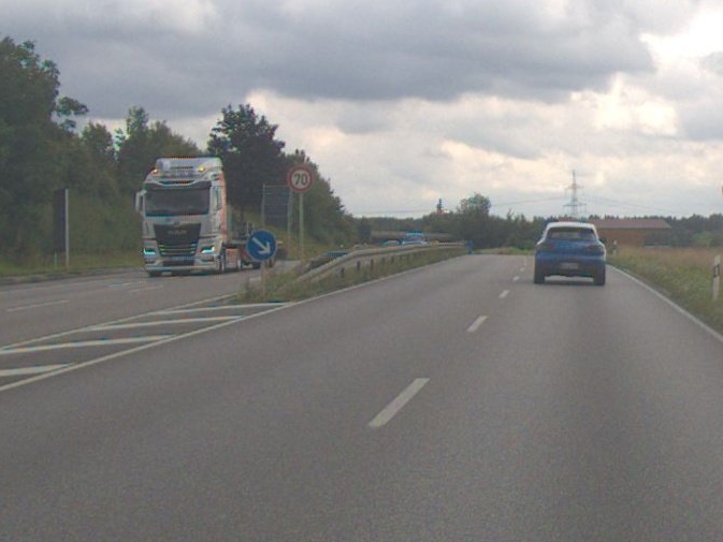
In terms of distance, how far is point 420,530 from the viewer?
8933 mm

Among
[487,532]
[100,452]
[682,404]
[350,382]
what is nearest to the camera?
[487,532]

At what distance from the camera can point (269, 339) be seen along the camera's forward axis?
23.5 meters

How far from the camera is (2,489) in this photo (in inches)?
415

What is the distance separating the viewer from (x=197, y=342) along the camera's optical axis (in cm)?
2302

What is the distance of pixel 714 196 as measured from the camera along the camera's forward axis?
134 ft

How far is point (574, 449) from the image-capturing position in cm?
1207

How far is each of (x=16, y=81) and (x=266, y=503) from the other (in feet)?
224

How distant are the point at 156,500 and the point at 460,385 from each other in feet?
22.8

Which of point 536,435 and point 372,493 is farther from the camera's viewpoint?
point 536,435

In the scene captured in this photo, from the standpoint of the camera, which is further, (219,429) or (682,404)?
(682,404)

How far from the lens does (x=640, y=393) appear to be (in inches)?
633

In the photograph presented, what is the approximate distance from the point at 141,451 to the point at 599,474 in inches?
129

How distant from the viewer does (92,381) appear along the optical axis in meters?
17.5

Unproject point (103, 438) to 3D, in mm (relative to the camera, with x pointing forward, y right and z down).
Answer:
(12826, -1801, 1134)

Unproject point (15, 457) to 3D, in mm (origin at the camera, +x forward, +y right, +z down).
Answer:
(12032, -2253, 1175)

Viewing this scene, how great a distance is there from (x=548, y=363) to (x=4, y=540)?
11298mm

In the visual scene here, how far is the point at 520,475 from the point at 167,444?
300 cm

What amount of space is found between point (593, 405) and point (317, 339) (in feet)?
29.1

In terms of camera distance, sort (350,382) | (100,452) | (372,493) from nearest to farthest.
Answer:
(372,493), (100,452), (350,382)

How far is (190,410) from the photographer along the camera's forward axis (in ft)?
48.6

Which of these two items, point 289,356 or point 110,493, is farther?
point 289,356

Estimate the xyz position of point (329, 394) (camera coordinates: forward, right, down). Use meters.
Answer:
(15.86, -0.27, 1.06)
